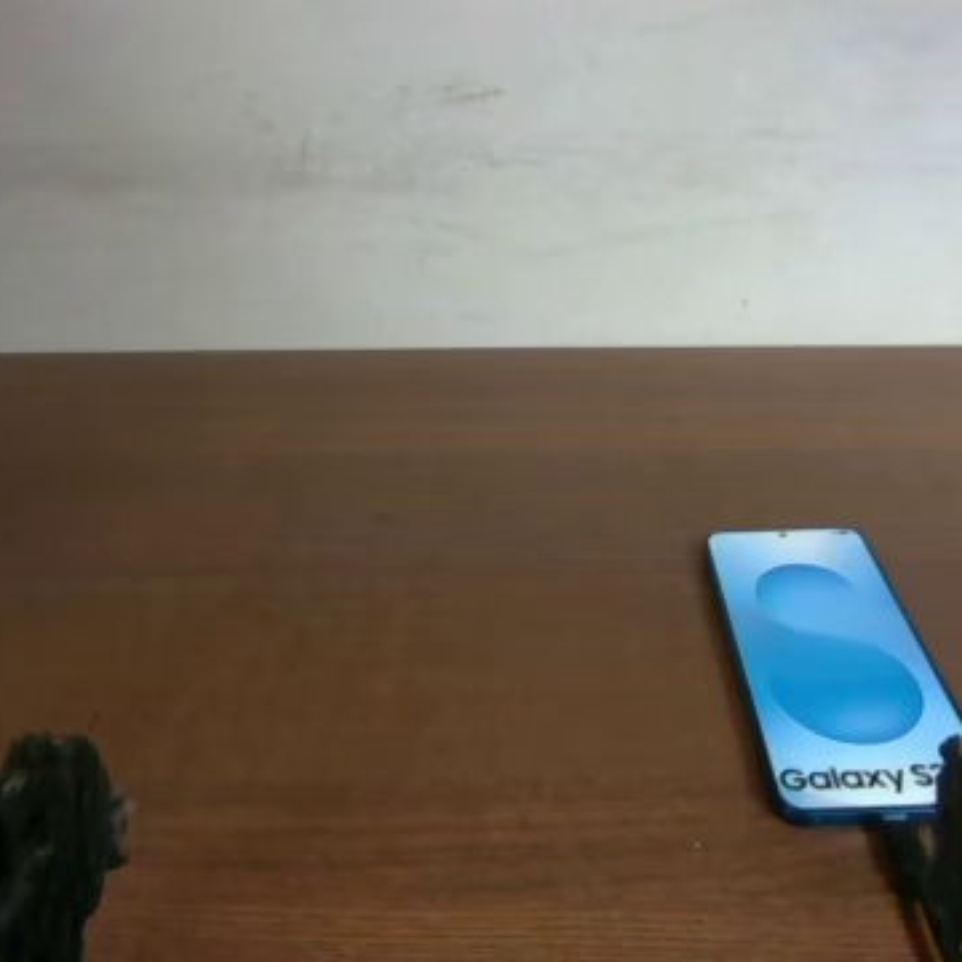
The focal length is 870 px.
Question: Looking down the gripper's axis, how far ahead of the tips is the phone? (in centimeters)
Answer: 18.6 cm

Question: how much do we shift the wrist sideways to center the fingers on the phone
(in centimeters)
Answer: 11.6 cm right

